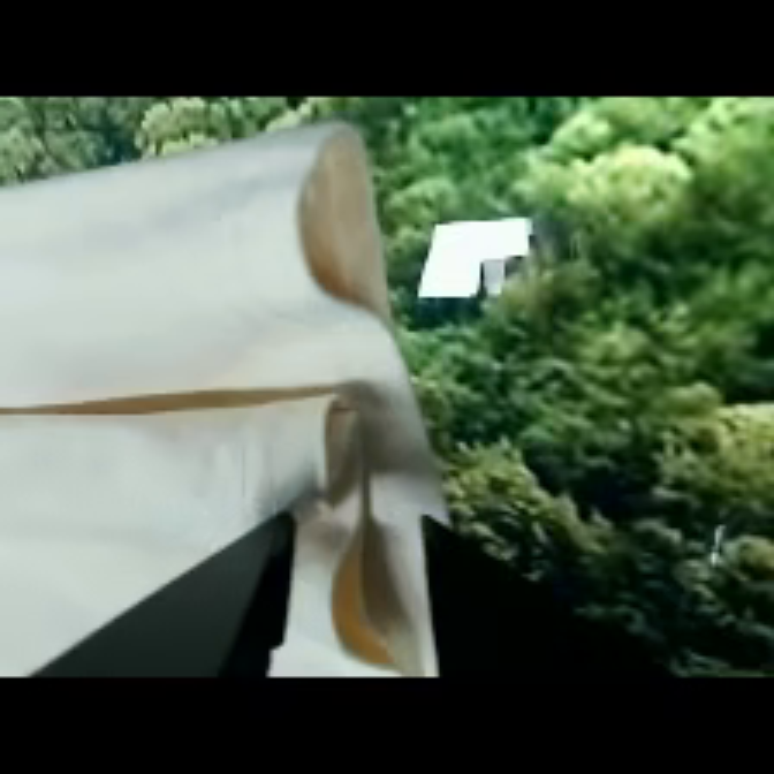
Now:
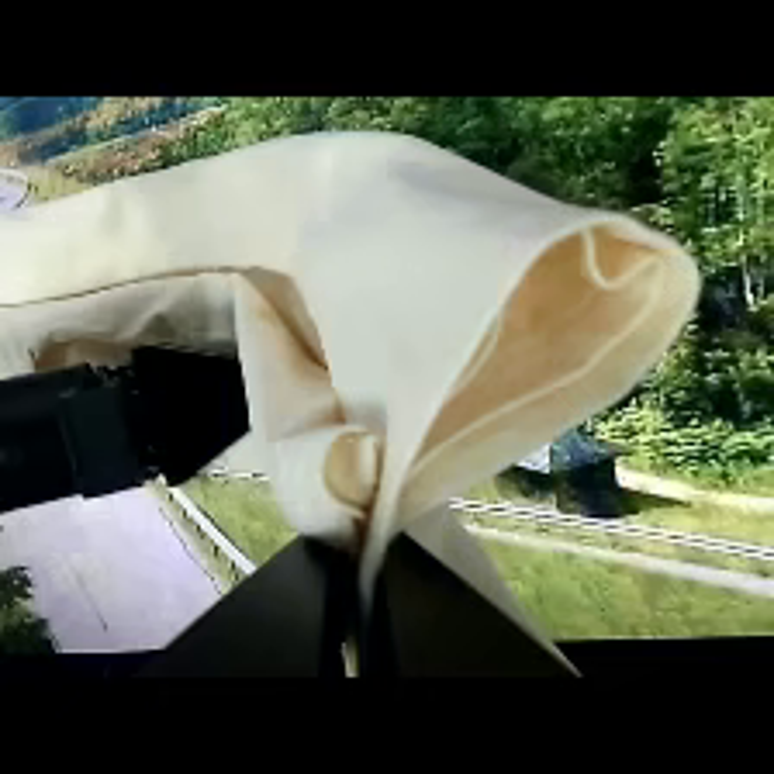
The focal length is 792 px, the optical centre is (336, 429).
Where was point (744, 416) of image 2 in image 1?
out of view
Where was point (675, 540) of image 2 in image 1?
out of view
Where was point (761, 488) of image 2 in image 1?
out of view
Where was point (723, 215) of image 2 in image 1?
out of view
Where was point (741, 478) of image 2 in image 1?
out of view
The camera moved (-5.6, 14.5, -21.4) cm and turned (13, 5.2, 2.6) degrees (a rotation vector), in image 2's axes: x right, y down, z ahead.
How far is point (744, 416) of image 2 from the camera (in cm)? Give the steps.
Match in image 1: out of view, so can't triangulate
Estimated depth ≈ 38.2 cm
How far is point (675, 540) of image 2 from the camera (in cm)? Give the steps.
Match in image 1: out of view, so can't triangulate
Estimated depth ≈ 41.1 cm
